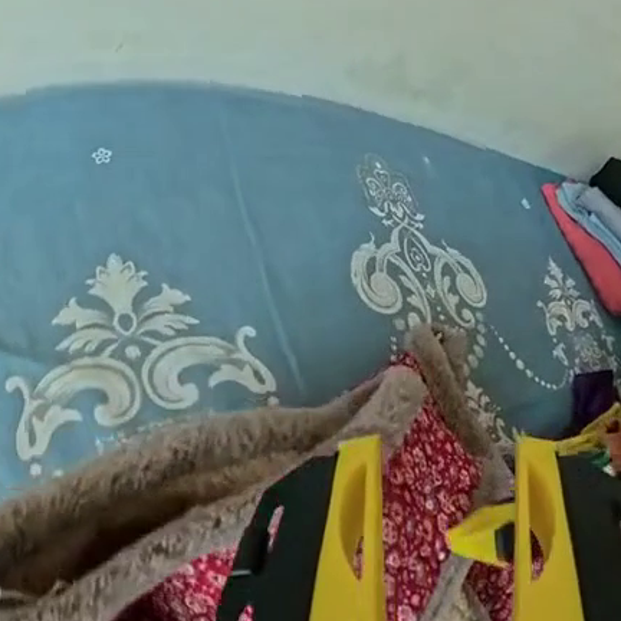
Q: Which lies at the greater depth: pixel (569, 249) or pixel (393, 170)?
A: Pixel (569, 249) is more distant.
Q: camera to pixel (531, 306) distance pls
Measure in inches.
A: It's roughly 24.1 in from the lens.
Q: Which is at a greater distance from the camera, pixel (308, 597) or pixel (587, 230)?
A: That would be pixel (587, 230).
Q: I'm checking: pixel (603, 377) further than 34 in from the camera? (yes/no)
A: no
